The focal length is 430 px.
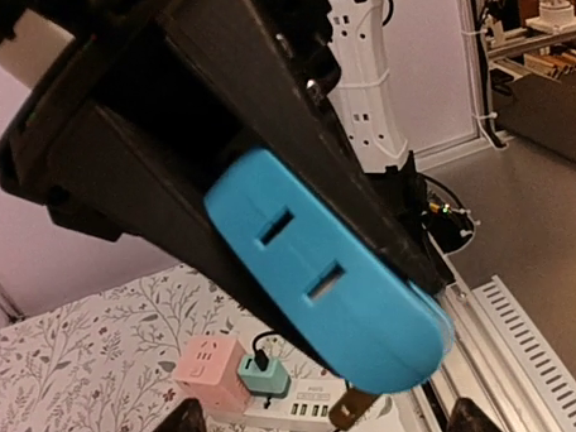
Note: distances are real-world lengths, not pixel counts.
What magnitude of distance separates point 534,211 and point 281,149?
57.9cm

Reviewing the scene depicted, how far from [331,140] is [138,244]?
2.457ft

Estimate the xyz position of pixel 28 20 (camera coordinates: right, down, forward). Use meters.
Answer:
(-0.064, -0.046, 0.085)

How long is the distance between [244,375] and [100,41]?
367 millimetres

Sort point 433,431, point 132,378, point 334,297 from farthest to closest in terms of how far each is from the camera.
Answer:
point 132,378 > point 433,431 > point 334,297

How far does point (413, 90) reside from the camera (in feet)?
2.211

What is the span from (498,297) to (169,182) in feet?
1.535

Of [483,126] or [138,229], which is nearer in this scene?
[138,229]

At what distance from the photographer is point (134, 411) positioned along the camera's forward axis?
49.3cm

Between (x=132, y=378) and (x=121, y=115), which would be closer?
(x=121, y=115)

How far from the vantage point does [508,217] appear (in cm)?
54.7

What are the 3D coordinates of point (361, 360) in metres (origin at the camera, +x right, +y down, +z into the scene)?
(0.011, 0.022, 0.063)

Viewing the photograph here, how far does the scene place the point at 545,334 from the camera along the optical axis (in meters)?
0.391

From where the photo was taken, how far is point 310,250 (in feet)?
0.224

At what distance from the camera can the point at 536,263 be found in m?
0.469

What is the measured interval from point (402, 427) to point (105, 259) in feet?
2.030

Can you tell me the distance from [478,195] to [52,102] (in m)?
0.619

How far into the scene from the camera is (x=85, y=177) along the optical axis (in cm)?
8.4

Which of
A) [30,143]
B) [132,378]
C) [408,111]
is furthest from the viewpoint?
[408,111]

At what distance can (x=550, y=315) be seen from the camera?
1.330 ft

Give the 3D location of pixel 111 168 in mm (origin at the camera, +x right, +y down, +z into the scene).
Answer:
(-36, -9, 83)

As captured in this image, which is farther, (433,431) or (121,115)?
(433,431)

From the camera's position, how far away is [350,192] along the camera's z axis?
7.3 centimetres
